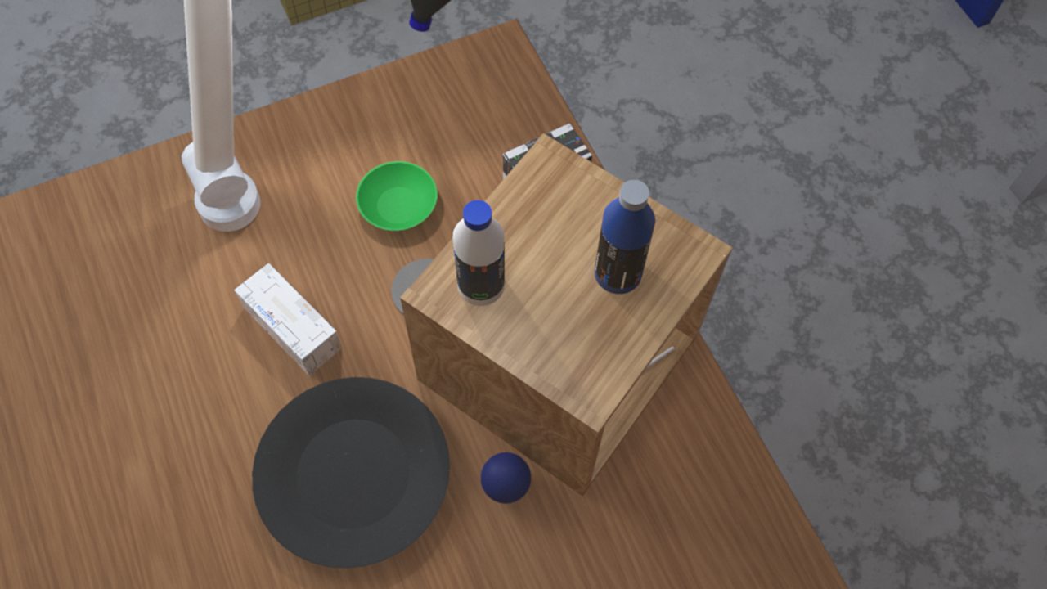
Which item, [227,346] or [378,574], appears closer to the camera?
[378,574]

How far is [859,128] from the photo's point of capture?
264.7 centimetres

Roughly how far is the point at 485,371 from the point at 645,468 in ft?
0.998

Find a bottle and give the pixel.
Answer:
(625, 239)

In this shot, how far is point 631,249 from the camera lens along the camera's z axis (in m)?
1.135

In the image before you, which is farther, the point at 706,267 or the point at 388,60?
the point at 388,60

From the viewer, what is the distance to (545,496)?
4.555 feet

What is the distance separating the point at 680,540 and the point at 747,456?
0.493ft

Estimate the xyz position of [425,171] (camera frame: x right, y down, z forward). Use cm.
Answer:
(-14.7, -18.6, 157.5)

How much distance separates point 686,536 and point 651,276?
365 mm

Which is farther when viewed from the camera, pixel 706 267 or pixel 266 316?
pixel 266 316

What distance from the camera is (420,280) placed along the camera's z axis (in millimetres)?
1237

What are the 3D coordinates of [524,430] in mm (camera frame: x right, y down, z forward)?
(2, 173, 1324)

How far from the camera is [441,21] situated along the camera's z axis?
2784mm

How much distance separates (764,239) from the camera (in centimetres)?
250.0

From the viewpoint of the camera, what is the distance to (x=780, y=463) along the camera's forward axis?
2254mm

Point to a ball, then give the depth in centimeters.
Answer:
[505,478], 133.1 centimeters

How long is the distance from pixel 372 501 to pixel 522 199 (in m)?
0.447

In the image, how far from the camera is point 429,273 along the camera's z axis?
1241 mm
